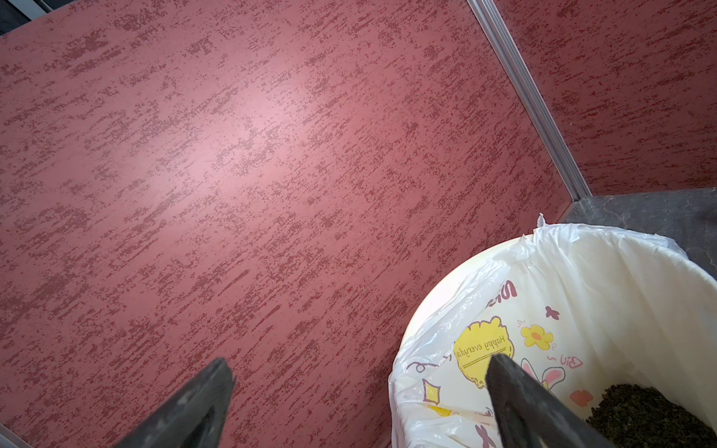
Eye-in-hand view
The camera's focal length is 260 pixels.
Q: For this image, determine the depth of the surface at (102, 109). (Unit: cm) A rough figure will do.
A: approximately 41 centimeters
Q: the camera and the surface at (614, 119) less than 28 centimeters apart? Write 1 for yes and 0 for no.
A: 0
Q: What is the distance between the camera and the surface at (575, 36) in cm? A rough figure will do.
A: approximately 58 centimeters
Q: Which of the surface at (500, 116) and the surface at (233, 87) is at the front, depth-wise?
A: the surface at (233, 87)
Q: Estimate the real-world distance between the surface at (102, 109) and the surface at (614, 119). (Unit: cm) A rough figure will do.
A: approximately 104 centimeters
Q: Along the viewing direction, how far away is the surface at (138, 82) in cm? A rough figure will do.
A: approximately 42 centimeters
